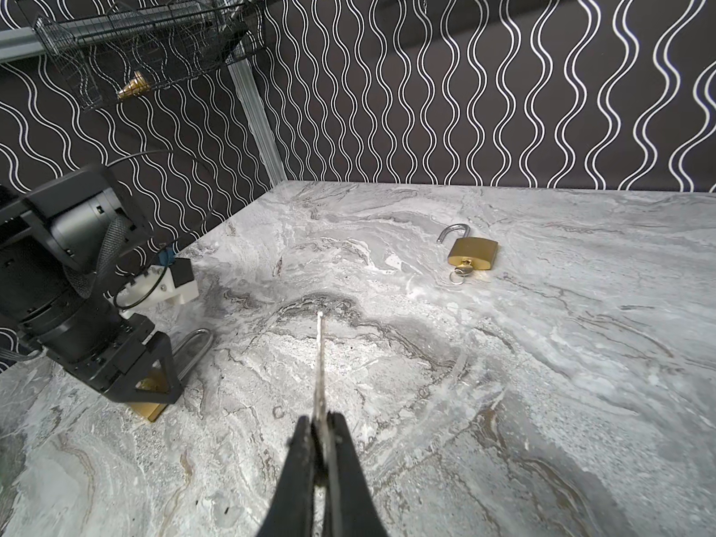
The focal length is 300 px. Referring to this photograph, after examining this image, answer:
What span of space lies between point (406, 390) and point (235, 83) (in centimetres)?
78.1

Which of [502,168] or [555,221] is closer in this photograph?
[555,221]

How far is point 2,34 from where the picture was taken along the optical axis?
373mm

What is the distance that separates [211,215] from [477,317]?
0.664 m

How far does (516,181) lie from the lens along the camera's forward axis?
0.546 meters

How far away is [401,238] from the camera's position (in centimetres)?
46.7

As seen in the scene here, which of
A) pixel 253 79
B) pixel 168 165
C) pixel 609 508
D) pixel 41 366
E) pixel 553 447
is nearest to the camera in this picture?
pixel 609 508

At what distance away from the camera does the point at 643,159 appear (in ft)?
1.478

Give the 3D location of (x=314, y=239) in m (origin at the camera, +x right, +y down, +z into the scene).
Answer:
(-0.080, -0.048, 0.522)

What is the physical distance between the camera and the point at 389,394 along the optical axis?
280 millimetres

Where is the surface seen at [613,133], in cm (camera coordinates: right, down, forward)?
(34.1, -17.2, 45.0)

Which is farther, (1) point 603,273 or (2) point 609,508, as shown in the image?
(1) point 603,273

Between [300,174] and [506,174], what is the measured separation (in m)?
0.510

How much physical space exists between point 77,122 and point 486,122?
0.721 metres

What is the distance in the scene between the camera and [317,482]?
83 millimetres

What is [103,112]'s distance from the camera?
50.8cm

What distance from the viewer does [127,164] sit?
0.556m
